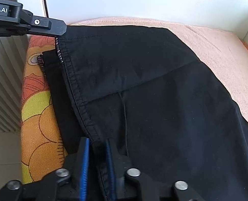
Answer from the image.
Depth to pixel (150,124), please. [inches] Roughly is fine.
6 in.

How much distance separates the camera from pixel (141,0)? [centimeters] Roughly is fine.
24 cm.

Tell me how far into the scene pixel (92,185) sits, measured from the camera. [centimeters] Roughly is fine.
10 cm.

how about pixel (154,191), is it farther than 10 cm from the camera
No.

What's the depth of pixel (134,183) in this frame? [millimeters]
73 mm.

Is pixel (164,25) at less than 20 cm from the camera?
No.

